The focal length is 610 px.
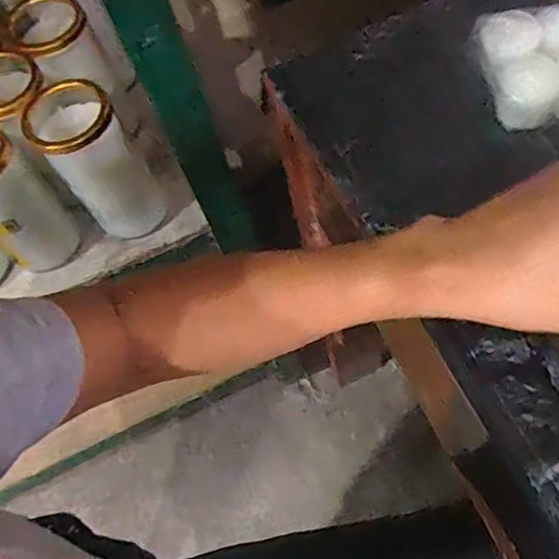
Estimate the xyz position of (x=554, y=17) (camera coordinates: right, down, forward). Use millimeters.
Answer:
(178, -170, 374)

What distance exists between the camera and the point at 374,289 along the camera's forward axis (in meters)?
0.309

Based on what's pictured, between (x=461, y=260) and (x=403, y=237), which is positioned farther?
(x=403, y=237)

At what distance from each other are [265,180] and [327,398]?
1.471 feet

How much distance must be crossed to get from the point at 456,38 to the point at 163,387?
2.242ft

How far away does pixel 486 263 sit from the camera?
27.3 cm

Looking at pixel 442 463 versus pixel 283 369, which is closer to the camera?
pixel 442 463

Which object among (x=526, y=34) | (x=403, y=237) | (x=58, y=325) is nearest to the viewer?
(x=403, y=237)

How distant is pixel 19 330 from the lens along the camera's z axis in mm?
322

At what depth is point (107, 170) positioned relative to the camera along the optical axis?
540 mm

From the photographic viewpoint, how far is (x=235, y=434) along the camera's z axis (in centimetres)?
116.0

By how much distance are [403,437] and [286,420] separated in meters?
0.219

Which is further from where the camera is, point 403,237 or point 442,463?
point 442,463

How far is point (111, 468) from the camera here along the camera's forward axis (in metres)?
1.158

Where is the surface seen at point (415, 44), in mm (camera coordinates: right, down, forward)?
(105, -182, 458)

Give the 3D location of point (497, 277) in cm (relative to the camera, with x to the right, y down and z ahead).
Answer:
(10.0, -0.1, 27.3)

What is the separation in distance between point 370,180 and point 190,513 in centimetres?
77.4

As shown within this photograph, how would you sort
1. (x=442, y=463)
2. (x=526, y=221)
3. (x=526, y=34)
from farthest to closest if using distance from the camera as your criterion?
(x=442, y=463) → (x=526, y=34) → (x=526, y=221)

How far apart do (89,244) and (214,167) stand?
70.3 cm

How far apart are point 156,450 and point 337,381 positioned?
13.96 inches

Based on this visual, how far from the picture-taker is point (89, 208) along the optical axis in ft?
1.884

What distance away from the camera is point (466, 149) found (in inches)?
21.68

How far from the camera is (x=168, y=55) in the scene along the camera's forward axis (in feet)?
3.375
